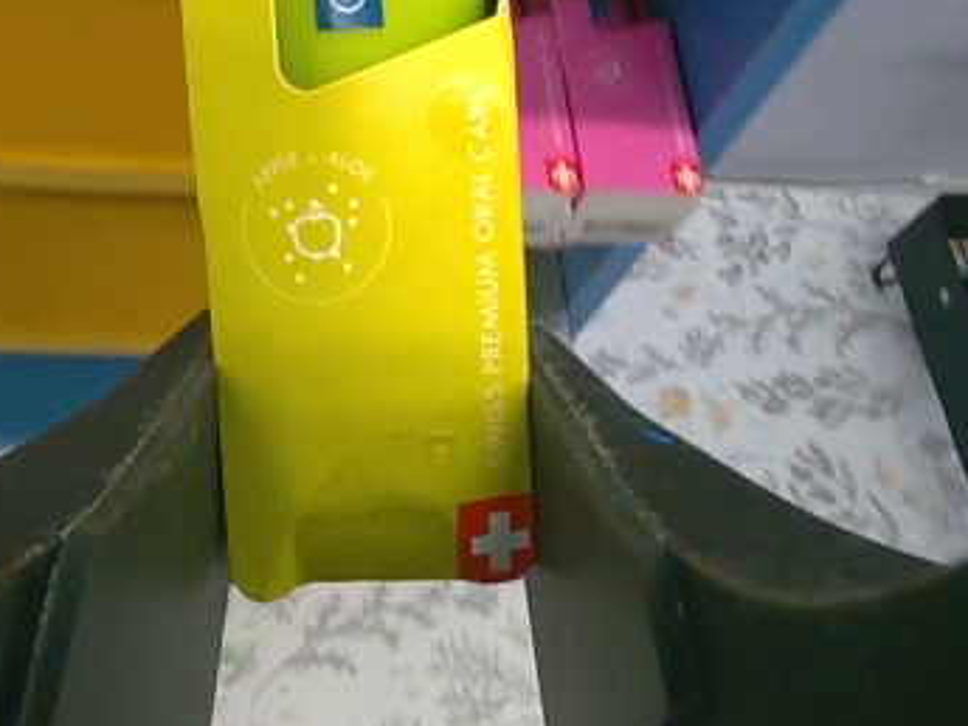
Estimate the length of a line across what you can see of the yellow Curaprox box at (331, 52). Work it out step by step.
Real span ≈ 3.4 cm
Edge pixels: (187, 62), (509, 40)
Apparent span = √((509 − 187)² + (62 − 40)²) = 323 px
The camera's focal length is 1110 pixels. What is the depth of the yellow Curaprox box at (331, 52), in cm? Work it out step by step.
Distance from the camera = focal length × real span / apparent span = 1110 × 3.4 / 323 = 11.7 cm
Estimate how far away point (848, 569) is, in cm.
6.8
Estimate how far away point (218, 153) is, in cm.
11.6
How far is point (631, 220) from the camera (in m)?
0.321
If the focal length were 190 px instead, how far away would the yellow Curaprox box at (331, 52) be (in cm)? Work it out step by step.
Distance from the camera = focal length × real span / apparent span = 190 × 3.4 / 323 = 2.0 cm
